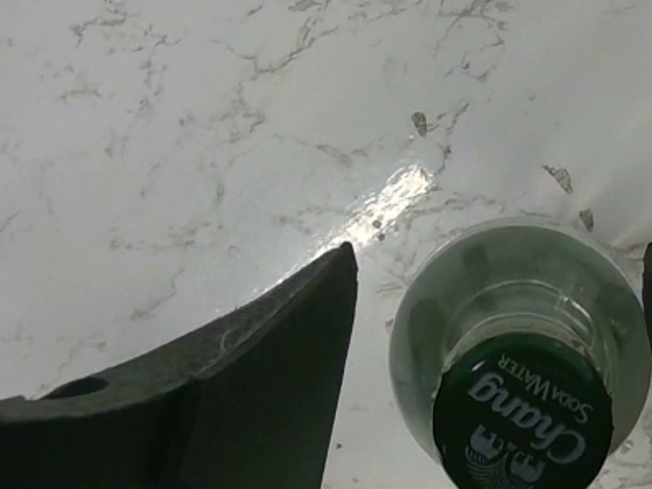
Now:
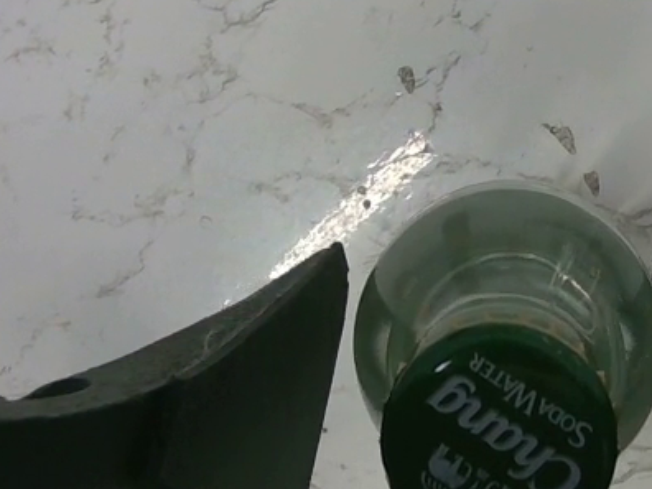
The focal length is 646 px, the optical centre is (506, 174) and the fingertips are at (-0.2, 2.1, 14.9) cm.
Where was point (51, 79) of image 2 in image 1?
[95, 119]
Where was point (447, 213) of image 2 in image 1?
[465, 247]
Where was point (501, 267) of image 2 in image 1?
[515, 291]
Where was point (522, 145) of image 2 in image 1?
[524, 185]
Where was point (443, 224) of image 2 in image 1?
[463, 256]
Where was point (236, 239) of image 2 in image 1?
[261, 268]
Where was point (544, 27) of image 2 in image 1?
[544, 78]
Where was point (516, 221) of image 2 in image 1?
[525, 253]
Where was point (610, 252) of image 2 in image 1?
[605, 278]
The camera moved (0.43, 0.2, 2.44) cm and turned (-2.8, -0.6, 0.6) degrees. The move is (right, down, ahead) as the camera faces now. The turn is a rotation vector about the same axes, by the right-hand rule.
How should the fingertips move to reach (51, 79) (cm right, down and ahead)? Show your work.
Match in image 1: (95, 119)
Lens distortion: small
Without the rotation = (95, 119) rotated by (2.8, 0.6, -0.6) degrees = (102, 92)
Disparity in x = 102 - 51 = 51 px
Pixels from centre = 102 - 506 = -404 px
Depth = (focal length · move right - pixels from centre · move ahead) / disparity = (646 · 0.43 - (-404) · 2.44) / 51 = (277.78 - (-985.76)) / 51 = 1263.54 / 51 = 24.8 cm
Right of the camera ≈ -17.7 cm
Down from the camera ≈ -3.7 cm
Offset = (right, down, depth) - fingertips = (-17.7, -3.7, 24.8) - (-0.2, 2.1, 14.9) = (-17.5, -5.8, 9.9) cm
Between the fingers? no
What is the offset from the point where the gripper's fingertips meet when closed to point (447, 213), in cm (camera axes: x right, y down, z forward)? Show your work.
Match in image 1: (465, 247)
Lens distortion: small
Without the rotation = (465, 247) rotated by (2.8, 0.6, -0.6) degrees = (473, 216)
Disparity in x = 473 - 447 = 26 px
Pixels from centre = 473 - 506 = -33 px
Depth = (focal length · move right - pixels from centre · move ahead) / disparity = (646 · 0.43 - (-33) · 2.44) / 26 = (277.78 - (-80.52)) / 26 = 358.3 / 26 = 13.8 cm
Right of the camera = (x - centre x) · depth / focal length = (447 - 506) · 13.8 / 646 = -1.3 cm
Down from the camera = (y - centre y) · depth / focal length = (213 - 174) · 13.8 / 646 = 0.8 cm
Offset = (right, down, depth) - fingertips = (-1.3, 0.8, 13.8) - (-0.2, 2.1, 14.9) = (-1.1, -1.3, -1.1) cm
Between the fingers? maybe
